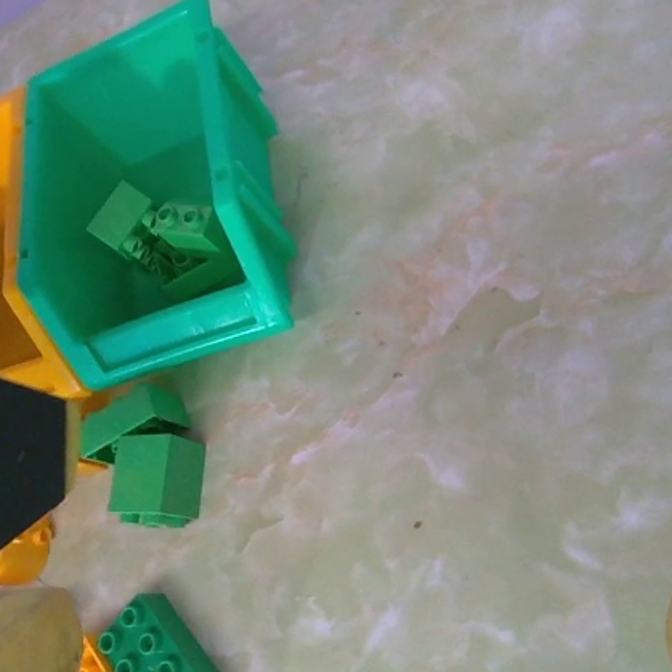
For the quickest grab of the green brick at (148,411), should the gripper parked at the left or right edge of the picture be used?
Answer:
Left.
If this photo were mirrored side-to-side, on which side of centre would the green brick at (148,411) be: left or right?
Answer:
Right.
